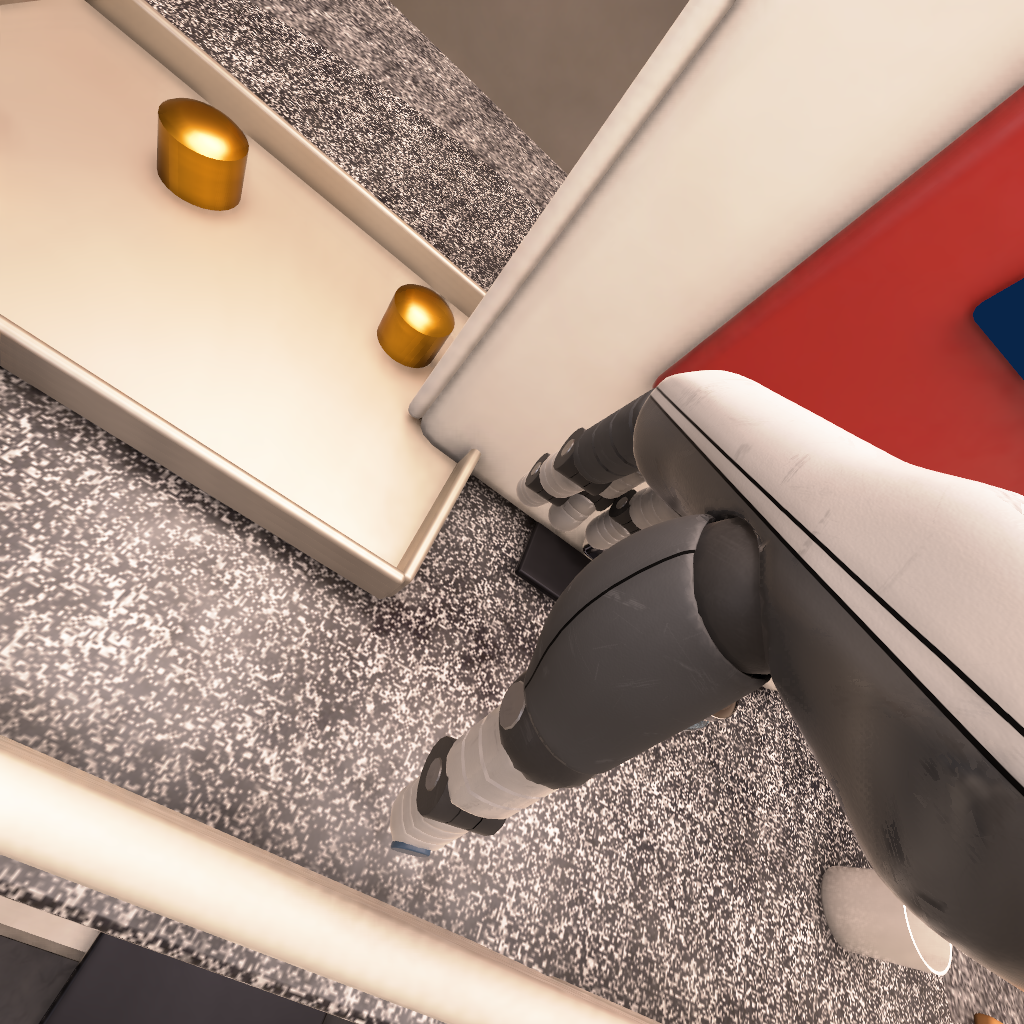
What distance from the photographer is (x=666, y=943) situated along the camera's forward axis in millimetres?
493

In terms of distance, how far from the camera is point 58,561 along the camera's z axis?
361 millimetres

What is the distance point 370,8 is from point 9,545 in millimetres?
1073

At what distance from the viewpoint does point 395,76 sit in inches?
33.86

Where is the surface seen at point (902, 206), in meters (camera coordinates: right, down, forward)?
(0.208, -0.163, 0.273)

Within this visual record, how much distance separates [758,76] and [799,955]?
2.656 feet

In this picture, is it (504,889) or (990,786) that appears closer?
(990,786)

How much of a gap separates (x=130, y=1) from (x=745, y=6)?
2.157 ft

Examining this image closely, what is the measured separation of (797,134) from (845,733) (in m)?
0.331

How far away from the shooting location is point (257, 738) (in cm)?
38.2

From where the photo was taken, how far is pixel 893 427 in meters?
0.359

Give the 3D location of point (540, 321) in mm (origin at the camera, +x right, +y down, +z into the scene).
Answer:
(23, -152, 409)

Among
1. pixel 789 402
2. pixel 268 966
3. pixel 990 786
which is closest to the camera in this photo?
pixel 990 786

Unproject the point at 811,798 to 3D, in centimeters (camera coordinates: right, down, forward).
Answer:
(40.4, 38.7, 69.2)

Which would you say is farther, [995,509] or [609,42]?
[609,42]

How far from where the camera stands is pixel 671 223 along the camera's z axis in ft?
1.080

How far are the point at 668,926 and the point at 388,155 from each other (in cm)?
102.7

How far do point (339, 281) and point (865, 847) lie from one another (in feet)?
2.142

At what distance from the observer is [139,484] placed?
40.8cm

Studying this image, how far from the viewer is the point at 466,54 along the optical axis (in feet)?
4.796

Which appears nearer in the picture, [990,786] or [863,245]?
[990,786]

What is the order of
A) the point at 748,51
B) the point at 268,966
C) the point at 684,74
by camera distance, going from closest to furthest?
the point at 748,51 < the point at 684,74 < the point at 268,966

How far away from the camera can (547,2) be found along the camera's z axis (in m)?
1.328
